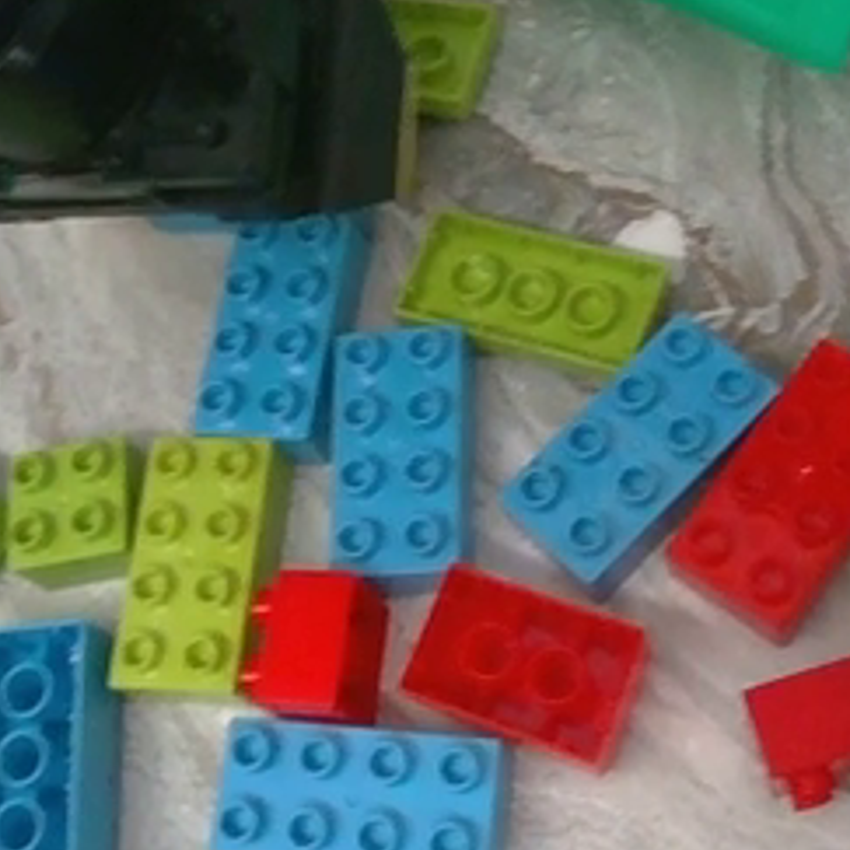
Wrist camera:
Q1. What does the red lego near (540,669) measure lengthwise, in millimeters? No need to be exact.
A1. 49

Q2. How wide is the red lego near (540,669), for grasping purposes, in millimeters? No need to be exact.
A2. 31

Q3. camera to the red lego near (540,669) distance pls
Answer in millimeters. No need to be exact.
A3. 301

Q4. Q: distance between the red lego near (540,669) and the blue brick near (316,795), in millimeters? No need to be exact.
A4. 57

